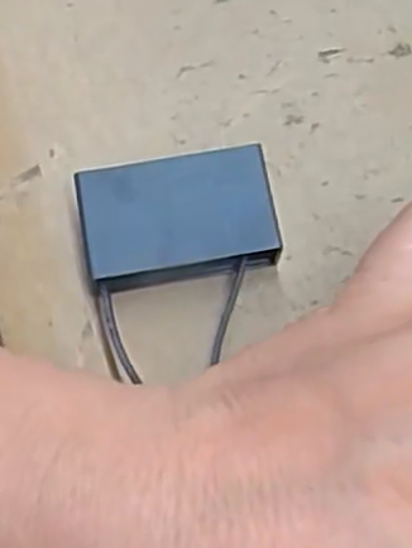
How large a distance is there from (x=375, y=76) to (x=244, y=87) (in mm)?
39

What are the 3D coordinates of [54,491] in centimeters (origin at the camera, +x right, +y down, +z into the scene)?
(-2.5, 3.6, 15.0)

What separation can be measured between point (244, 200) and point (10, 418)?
82 mm

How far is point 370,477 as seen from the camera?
13.5 centimetres

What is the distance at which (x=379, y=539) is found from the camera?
130mm

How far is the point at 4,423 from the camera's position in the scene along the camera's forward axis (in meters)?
0.162

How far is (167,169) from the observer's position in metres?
0.218

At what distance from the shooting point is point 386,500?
0.133m

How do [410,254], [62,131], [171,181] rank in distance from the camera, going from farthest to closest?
[62,131] > [171,181] > [410,254]

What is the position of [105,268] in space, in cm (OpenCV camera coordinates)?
(-2.4, -0.2, 21.1)

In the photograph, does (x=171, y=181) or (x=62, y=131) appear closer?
(x=171, y=181)

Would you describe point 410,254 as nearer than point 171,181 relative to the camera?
Yes

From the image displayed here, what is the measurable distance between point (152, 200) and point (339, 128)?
0.202 ft

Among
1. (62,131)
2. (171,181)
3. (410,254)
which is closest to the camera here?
(410,254)

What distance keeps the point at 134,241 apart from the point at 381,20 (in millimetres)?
104

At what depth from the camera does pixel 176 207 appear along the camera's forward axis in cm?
21.5

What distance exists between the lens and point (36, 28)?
25.0cm

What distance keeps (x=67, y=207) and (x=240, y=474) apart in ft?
0.363

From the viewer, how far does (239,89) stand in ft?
0.802

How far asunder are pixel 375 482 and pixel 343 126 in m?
0.131

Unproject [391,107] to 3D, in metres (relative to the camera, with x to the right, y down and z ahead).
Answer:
(0.053, -0.047, 0.243)

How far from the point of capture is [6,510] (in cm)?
15.0
